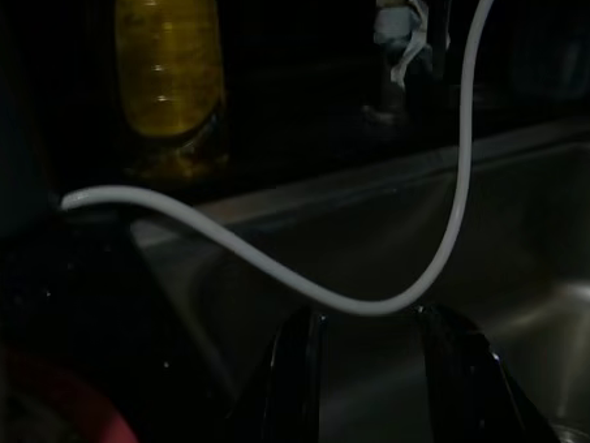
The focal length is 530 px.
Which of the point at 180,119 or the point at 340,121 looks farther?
the point at 340,121

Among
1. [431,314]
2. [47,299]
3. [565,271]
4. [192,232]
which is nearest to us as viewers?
[431,314]

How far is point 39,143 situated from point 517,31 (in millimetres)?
482

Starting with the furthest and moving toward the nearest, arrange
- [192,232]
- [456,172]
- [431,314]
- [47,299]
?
[456,172], [192,232], [47,299], [431,314]

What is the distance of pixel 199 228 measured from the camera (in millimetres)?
350

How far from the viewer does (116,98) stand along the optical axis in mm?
371

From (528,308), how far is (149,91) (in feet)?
1.417

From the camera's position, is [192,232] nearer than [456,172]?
Yes

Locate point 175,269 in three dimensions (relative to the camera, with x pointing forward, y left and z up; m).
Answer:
(0.332, 0.073, -0.030)

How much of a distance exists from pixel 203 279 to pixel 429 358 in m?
0.255

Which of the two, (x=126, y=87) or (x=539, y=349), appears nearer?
(x=126, y=87)

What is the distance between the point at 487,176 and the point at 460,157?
4.2 centimetres

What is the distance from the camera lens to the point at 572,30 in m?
0.529

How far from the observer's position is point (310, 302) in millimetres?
394

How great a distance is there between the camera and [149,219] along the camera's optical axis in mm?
356

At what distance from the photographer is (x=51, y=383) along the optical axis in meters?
0.171

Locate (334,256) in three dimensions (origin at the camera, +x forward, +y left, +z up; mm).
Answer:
(421, -32, -28)

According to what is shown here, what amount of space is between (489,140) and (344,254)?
18.8 centimetres

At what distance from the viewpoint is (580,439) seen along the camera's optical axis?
436mm

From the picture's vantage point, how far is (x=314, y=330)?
0.096m

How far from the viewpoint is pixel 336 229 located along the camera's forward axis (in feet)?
1.370

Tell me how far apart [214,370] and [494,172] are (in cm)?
36.4

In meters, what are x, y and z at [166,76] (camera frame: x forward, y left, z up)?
(0.375, 0.088, 0.099)
